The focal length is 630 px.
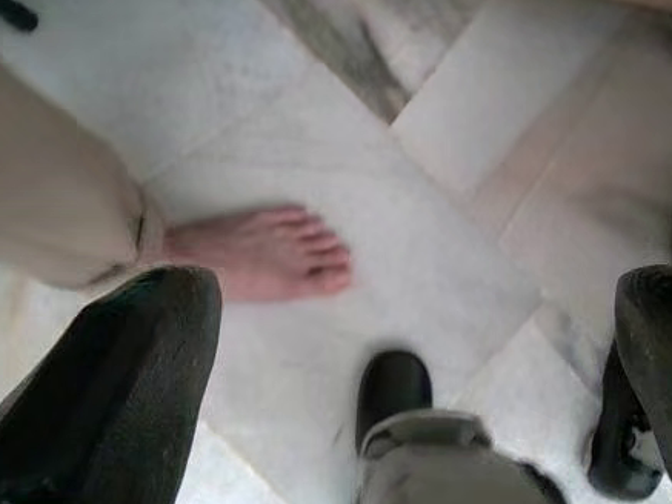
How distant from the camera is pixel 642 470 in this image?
556 mm

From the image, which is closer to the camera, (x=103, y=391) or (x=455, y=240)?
(x=103, y=391)

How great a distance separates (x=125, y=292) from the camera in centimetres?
8.4

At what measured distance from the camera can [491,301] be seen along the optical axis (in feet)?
2.000

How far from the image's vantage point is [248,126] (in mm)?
626

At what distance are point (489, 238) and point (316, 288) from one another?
178 millimetres

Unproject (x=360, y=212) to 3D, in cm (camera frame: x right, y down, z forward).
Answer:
(2.5, -3.9, 61.7)

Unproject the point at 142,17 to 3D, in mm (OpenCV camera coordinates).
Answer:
(-194, -235, 636)

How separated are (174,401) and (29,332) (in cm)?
59.1

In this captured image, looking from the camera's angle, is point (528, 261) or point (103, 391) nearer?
point (103, 391)

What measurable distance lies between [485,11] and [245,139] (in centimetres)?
27.8

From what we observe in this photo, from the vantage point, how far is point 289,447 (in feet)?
1.959

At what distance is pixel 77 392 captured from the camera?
65mm

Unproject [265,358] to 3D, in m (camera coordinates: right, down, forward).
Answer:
(-0.067, 0.101, 0.605)

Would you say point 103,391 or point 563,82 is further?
point 563,82

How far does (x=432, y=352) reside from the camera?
606mm

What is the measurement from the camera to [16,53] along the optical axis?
2.070 ft

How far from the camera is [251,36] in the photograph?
0.633 metres

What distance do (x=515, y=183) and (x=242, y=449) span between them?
0.370m

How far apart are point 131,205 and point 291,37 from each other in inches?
11.01

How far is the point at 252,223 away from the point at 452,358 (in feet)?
0.761
